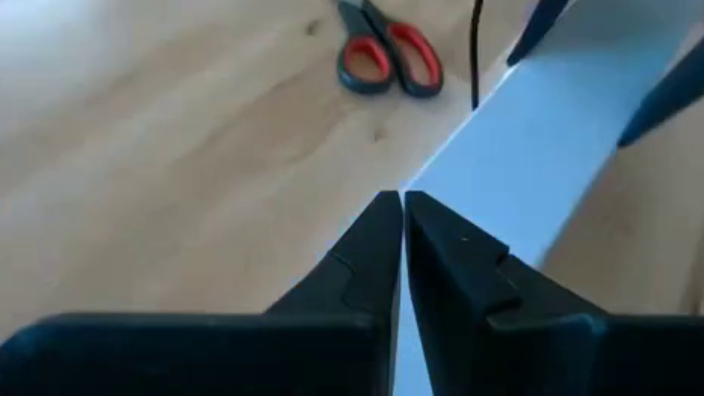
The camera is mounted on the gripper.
Q1. A laser rangefinder at the camera fires one pulse that strikes both the scissors at (382,37) and the white strip at (512,170). Does the reflection off the scissors at (382,37) come back later?
A1. yes

Q2. Which half of the photo could be discarded by mistake without losing the white strip at (512,170), left or right?
A2. left

Q3. Would a student be correct in claiming the camera is closer to the white strip at (512,170) than to the scissors at (382,37)?
A3. yes

Q4. Which way do you tap the white strip at (512,170), right or left in this view, to close the gap between it and the scissors at (382,37)?
A4. left

